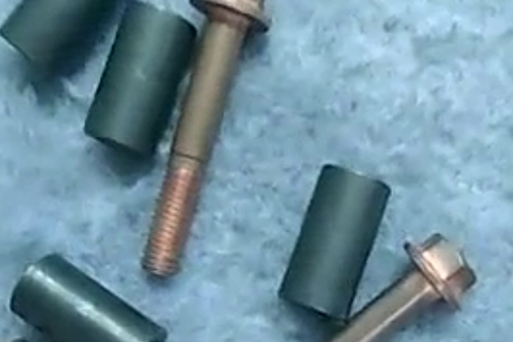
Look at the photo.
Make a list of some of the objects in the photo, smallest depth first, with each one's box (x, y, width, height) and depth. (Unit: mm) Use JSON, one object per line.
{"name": "dark green cylinder", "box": [280, 164, 112, 157], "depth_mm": 203}
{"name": "dark green cylinder", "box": [85, 2, 112, 156], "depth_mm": 208}

